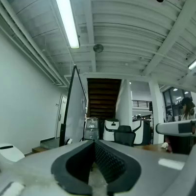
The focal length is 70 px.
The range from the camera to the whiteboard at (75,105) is 0.78 meters.
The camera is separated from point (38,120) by 1.82 meters.
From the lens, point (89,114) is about 3.51 meters away.
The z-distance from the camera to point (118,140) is 1.60 meters.
